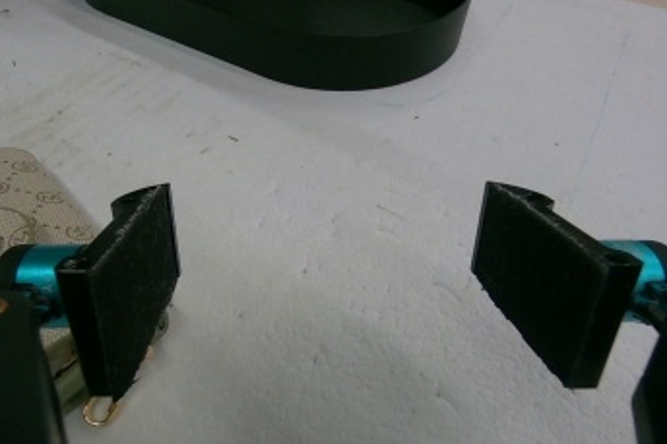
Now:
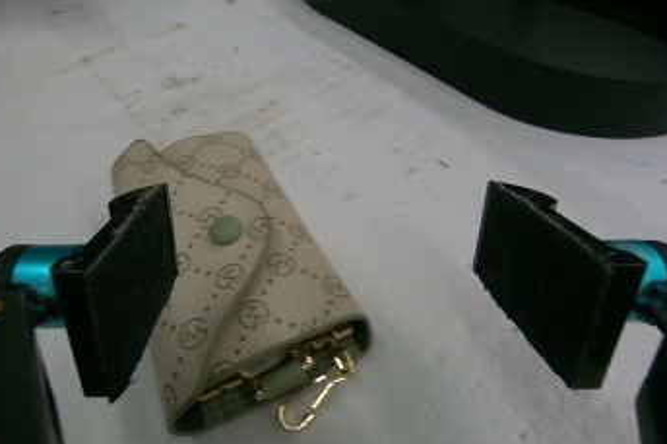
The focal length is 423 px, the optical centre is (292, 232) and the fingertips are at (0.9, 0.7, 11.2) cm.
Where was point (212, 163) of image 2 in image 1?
out of view
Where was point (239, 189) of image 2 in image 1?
[4, 204]
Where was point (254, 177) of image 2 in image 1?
[26, 189]
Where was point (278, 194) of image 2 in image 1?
[55, 201]
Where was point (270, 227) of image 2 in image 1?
[35, 234]
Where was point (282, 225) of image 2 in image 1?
[56, 230]
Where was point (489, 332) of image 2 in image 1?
[281, 278]
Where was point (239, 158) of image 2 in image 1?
[9, 173]
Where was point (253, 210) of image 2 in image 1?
[14, 221]
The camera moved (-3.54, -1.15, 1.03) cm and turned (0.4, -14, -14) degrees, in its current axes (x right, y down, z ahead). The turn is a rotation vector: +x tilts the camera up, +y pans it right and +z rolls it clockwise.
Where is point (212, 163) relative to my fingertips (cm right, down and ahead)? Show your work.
In image 1: out of view, so can't triangulate
Depth ≈ 15.6 cm
Right of the camera = (x - centre x) × depth / focal length = (212 - 292) × 15.6 / 423 = -3.0 cm
Down from the camera = (y - centre y) × depth / focal length = (163 - 232) × 15.6 / 423 = -2.5 cm
Offset = (right, down, depth) - fingertips = (-3.0, -2.5, 15.6) - (0.9, 0.7, 11.2) = (-3.9, -3.2, 4.4) cm
Is that point where the fingertips would close? no
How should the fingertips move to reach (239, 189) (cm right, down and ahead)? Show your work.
In image 1: (4, 204)
Lens distortion: small
With the camera's turn undone = (4, 204) rotated by (-0.4, 14, 14) degrees = (148, 161)
Parallax in x = 148 - 239 = -91 px
Pixels from centre = 148 - 292 = -144 px
Depth = (focal length × move right - pixels from centre × move ahead) / parallax = (423 × (-3.54) - (-144) × 1.03) / (-91) = (-1497.42 - (-148.32)) / (-91) = -1349.1 / (-91) = 14.8 cm
Right of the camera = (x - centre x) × depth / focal length = (239 - 292) × 14.8 / 423 = -1.9 cm
Down from the camera = (y - centre y) × depth / focal length = (189 - 232) × 14.8 / 423 = -1.5 cm
Offset = (right, down, depth) - fingertips = (-1.9, -1.5, 14.8) - (0.9, 0.7, 11.2) = (-2.8, -2.2, 3.6) cm
Is that point where the fingertips would close? no
